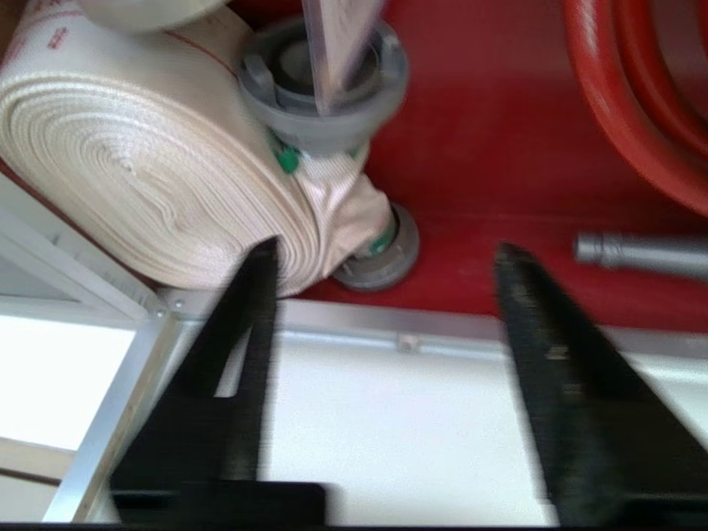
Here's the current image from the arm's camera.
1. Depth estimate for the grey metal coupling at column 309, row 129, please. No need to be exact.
About 0.29 m.
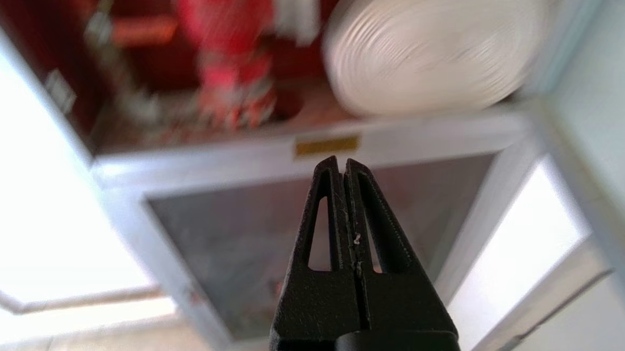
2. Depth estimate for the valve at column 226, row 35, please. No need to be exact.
About 0.39 m.
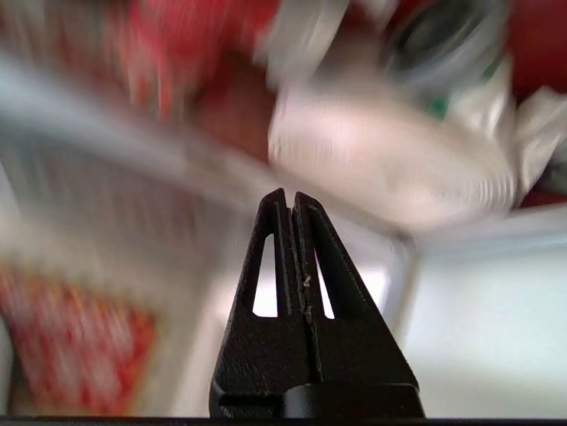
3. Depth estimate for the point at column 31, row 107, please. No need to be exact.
About 0.36 m.
